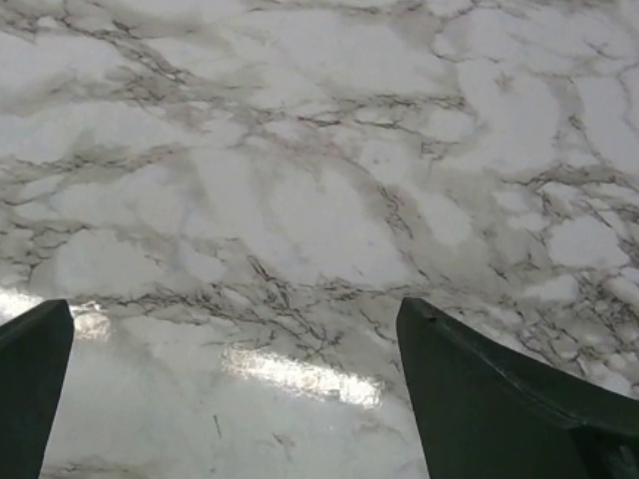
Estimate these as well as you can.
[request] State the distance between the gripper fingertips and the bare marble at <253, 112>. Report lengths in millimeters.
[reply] 279 millimeters.
